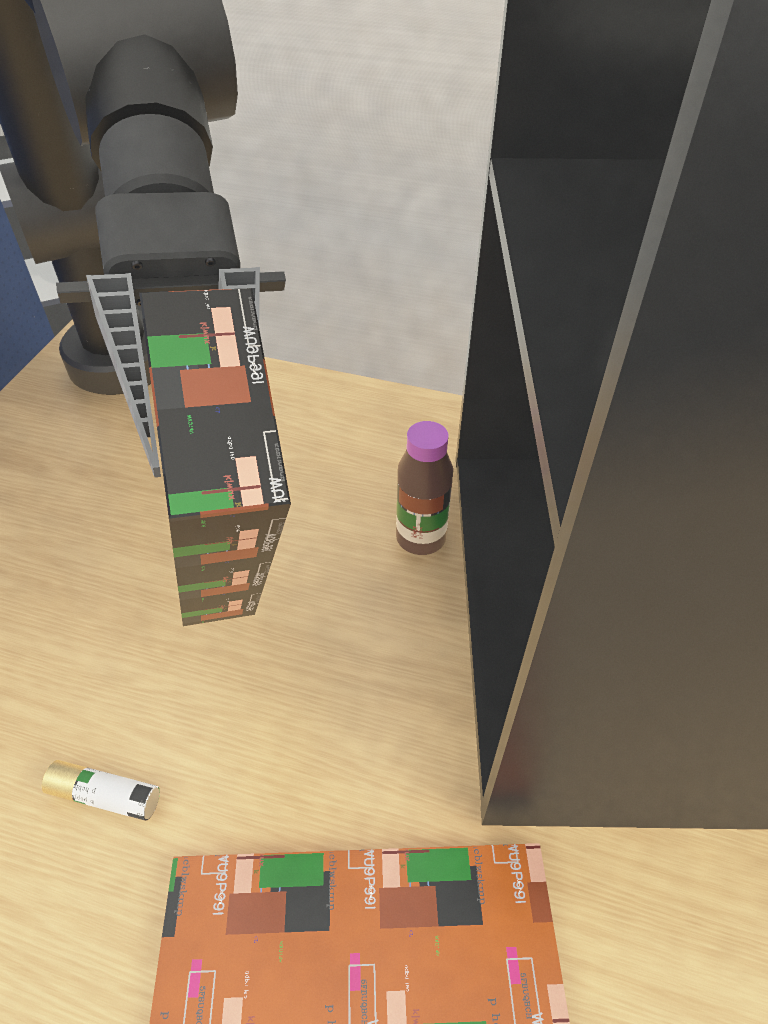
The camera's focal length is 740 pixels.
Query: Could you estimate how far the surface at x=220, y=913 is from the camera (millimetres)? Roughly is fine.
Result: 418 millimeters
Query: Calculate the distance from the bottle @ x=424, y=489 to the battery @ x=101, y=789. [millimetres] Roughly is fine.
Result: 293 millimeters
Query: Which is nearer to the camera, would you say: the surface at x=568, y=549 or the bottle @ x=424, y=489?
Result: the surface at x=568, y=549
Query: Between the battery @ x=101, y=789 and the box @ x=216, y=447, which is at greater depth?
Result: the battery
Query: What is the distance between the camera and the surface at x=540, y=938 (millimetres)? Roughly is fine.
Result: 411 millimeters
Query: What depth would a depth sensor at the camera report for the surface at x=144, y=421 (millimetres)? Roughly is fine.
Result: 331 millimeters
